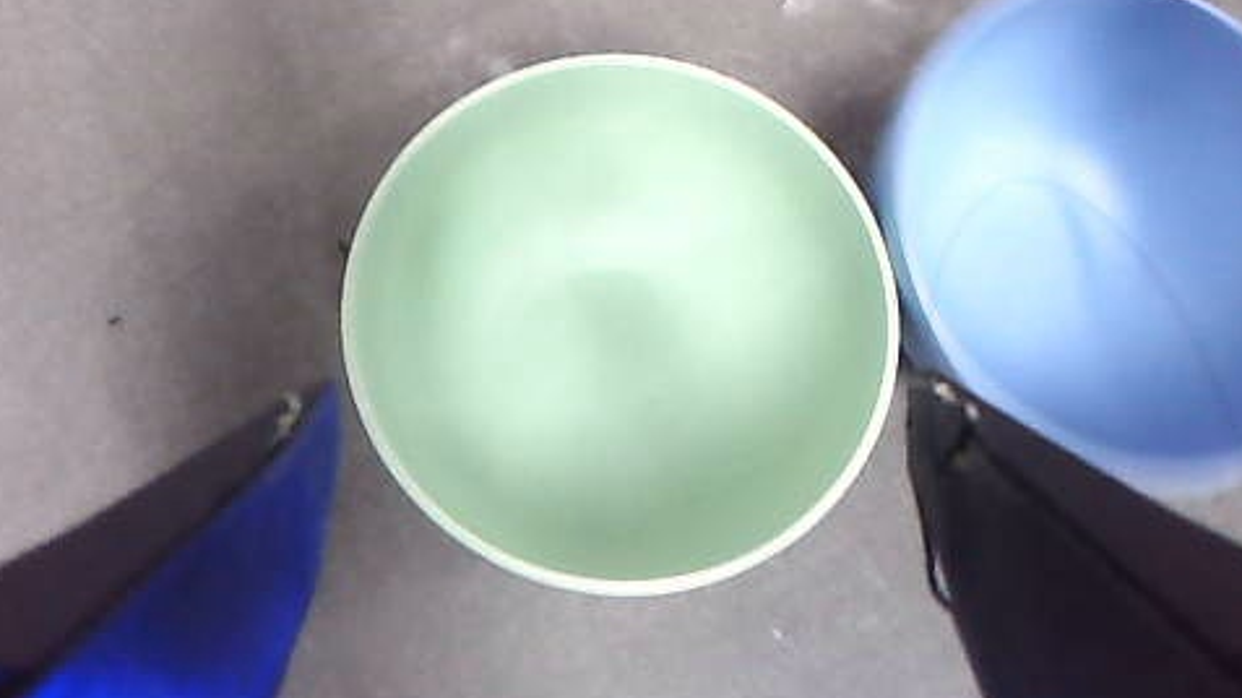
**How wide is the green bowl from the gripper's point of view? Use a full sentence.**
The width across the green bowl works out to 15.0 cm.

